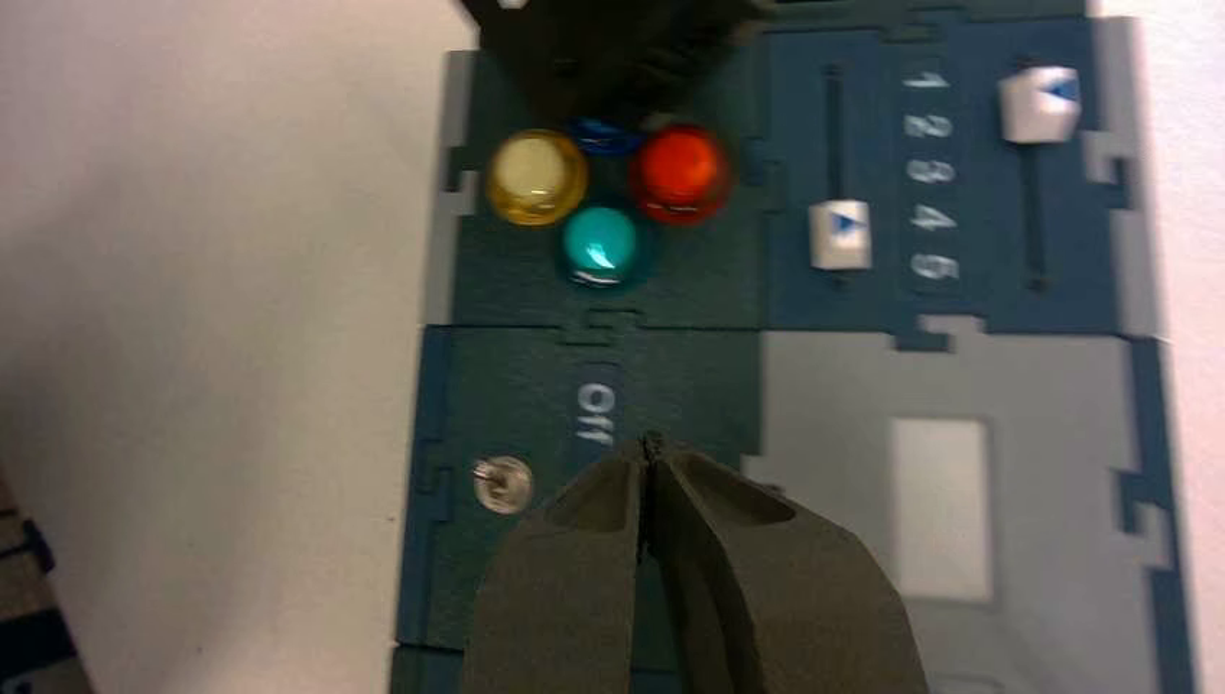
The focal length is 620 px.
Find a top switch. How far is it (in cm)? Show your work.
Position in the image: (1039, 93)
Endpoints: (1038, 67), (1043, 142)
Size in pixels = √((1043 - 1038)² + (142 - 67)²) = 75 px
Physical size ≈ 2.0 cm
Depth = focal length × physical size / size in pixels = 620 × 2.0 / 75 = 16.5 cm
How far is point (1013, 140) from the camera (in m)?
0.176
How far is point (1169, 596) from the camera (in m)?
0.157
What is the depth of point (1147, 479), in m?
0.162
